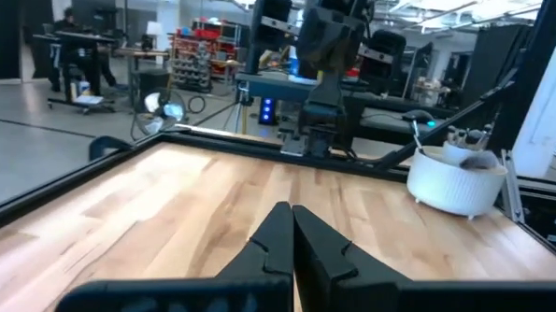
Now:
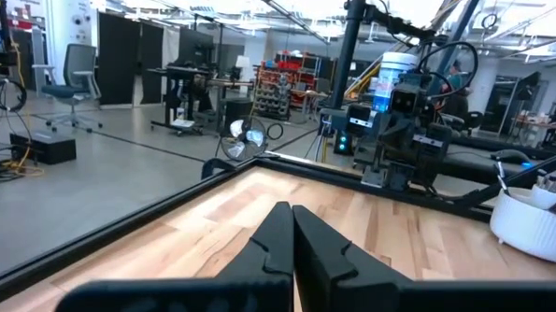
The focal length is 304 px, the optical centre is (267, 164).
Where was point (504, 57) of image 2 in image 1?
[405, 28]
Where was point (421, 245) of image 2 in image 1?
[345, 215]
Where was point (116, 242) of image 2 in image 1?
out of view
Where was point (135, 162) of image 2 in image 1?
[29, 147]
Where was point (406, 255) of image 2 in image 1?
hidden
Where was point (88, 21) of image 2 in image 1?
out of view
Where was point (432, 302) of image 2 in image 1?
on the gripper
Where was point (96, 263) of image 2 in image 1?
out of view
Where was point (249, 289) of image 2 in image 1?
on the gripper
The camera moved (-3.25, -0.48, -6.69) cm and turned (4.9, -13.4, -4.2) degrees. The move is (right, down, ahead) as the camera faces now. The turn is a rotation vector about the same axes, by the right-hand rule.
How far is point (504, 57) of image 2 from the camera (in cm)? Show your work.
Same point in image 1: (405, 28)
Lens distortion: small
With the camera's turn undone = (405, 28) rotated by (-4.9, 13.4, 4.2) degrees = (506, 54)
Disparity in y = 54 - 57 = -3 px, too small to triangulate
Estimated depth ≈ 319.1 cm
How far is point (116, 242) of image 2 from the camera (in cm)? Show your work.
Same point in image 1: out of view, so can't triangulate
Estimated depth ≈ 35.1 cm
